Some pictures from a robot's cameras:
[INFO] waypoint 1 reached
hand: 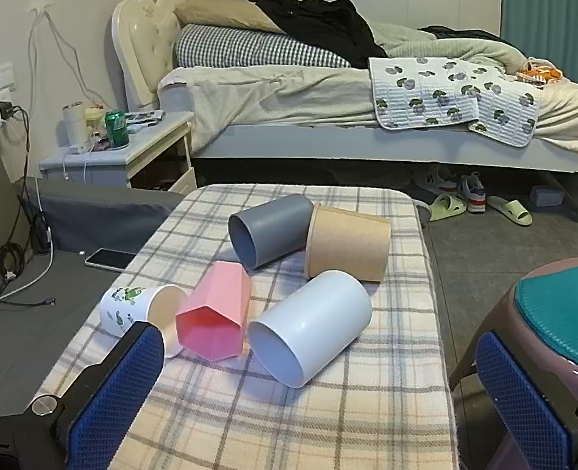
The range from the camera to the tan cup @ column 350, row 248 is 39.7 centimeters.
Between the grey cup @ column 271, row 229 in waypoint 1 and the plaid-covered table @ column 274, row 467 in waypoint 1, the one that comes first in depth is the plaid-covered table.
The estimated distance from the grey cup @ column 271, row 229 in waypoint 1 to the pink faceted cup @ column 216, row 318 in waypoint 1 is 14.9 centimeters.
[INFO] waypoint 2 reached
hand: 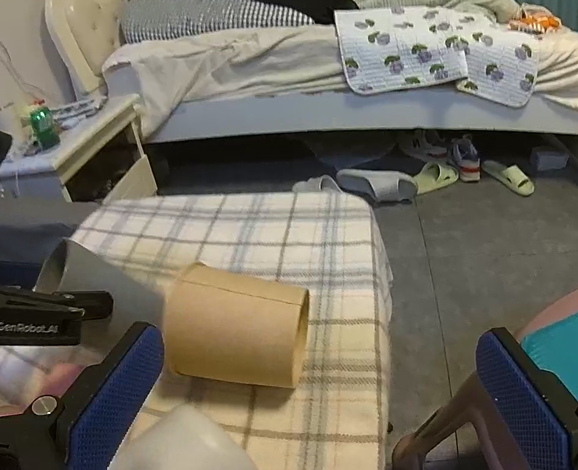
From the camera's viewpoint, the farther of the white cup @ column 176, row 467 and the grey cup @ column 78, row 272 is the grey cup.
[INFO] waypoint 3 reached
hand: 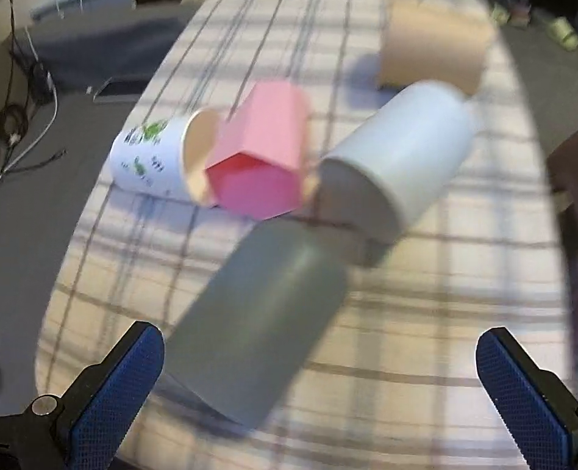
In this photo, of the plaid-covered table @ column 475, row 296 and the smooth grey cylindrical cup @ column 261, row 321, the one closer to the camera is the smooth grey cylindrical cup.
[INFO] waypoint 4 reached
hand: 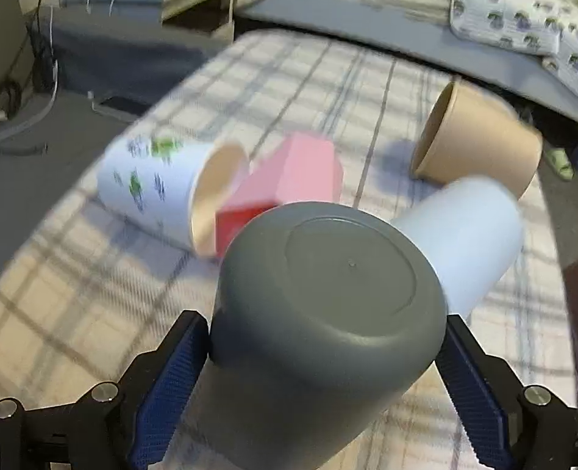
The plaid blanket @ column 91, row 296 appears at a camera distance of 20.6 centimeters.
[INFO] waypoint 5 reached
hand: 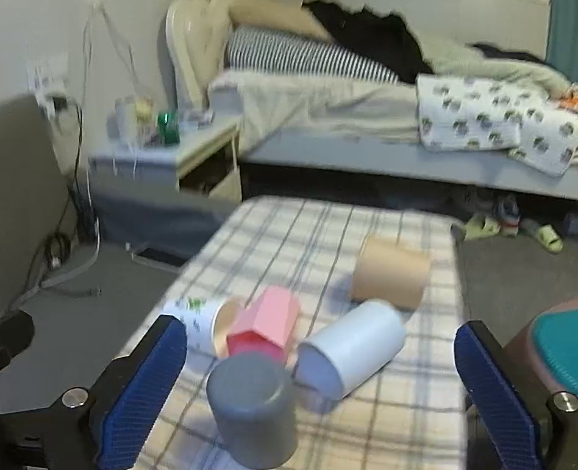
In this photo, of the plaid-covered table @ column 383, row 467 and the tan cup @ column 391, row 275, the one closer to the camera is the plaid-covered table.
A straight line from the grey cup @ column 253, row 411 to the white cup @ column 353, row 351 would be 12.5 centimeters long.
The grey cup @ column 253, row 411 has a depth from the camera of 25.6 centimeters.
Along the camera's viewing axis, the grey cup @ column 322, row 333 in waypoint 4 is 8.3 centimeters out.
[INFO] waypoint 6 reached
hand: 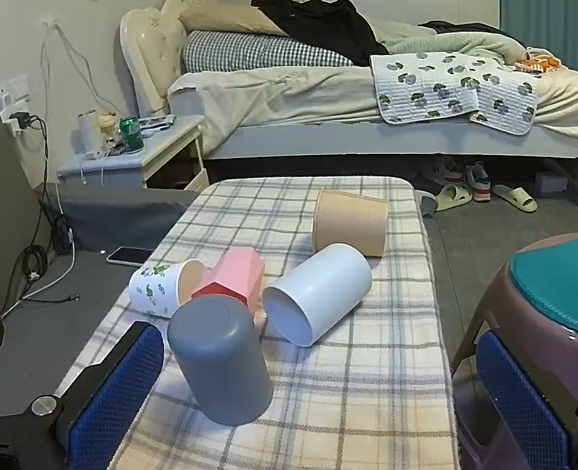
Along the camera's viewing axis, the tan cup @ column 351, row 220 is 44.6 centimeters out.
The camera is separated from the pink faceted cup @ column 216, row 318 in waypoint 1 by 33.2 centimeters.
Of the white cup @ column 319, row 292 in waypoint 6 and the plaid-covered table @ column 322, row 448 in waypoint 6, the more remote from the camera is the white cup.
